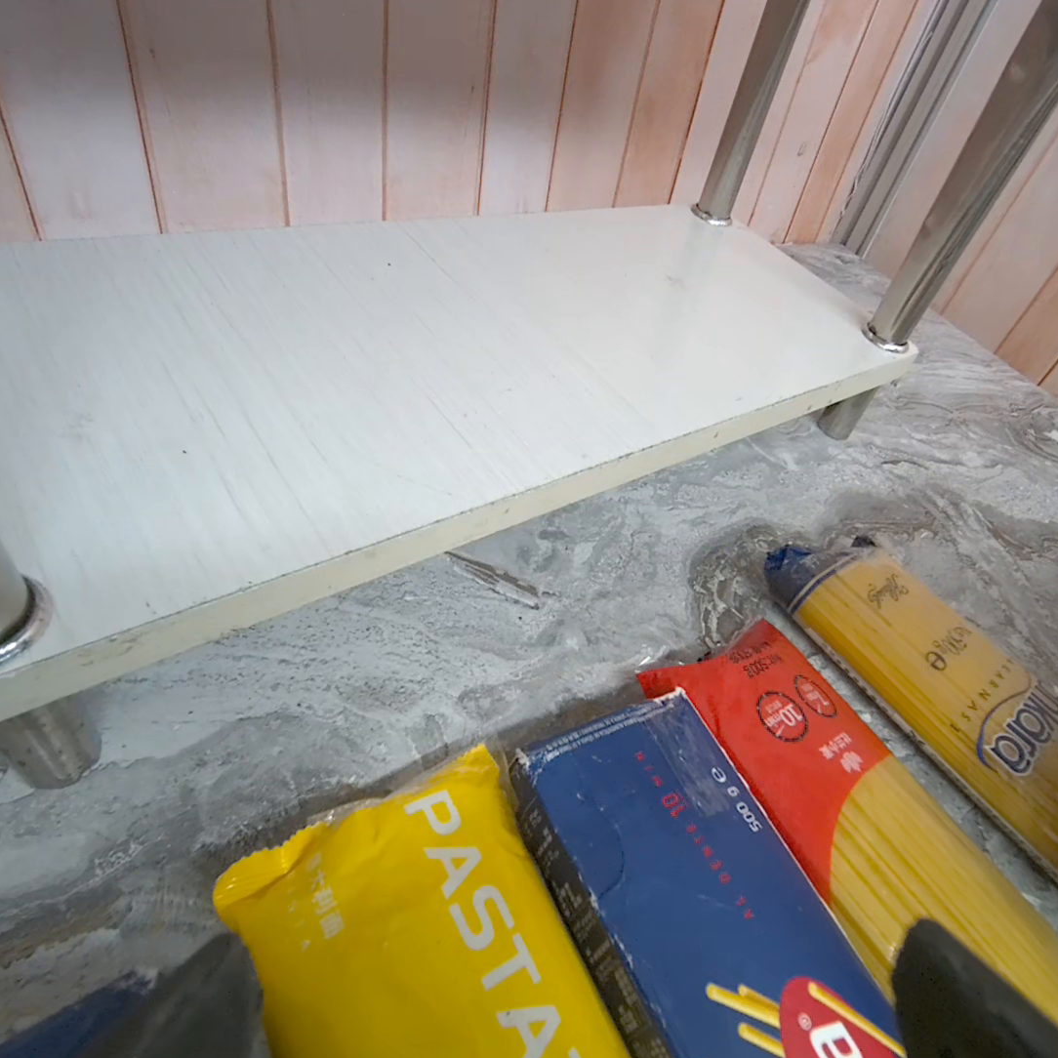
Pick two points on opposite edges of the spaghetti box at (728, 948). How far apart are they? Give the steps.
Physical size ≈ 6.9 cm
Edge pixels: (610, 1008), (821, 902)
Size in the image = √((821 − 610)² + (1008 − 902)²) = 236 px
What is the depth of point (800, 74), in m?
0.606
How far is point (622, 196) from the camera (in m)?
0.586
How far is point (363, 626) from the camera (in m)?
0.265
